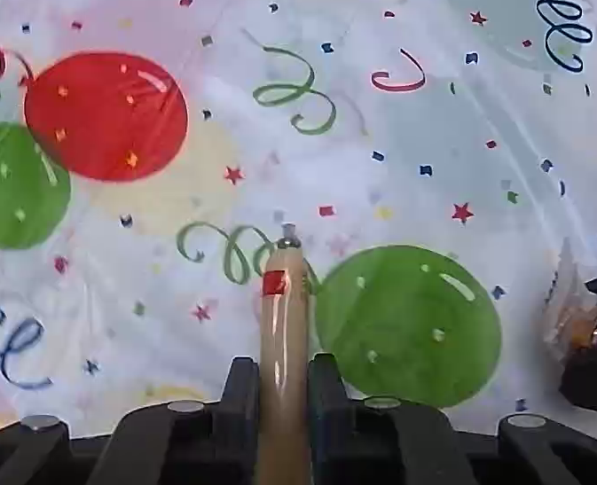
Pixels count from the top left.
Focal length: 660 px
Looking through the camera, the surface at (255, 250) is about one hundred eighty millimetres away.
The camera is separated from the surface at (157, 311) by one hundred seventy-four millimetres.
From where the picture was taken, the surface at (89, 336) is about one hundred seventy-one millimetres away.
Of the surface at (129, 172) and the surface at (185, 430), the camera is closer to the surface at (185, 430).
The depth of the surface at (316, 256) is one hundred eighty-one millimetres.
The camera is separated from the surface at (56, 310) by one hundred seventy-two millimetres.
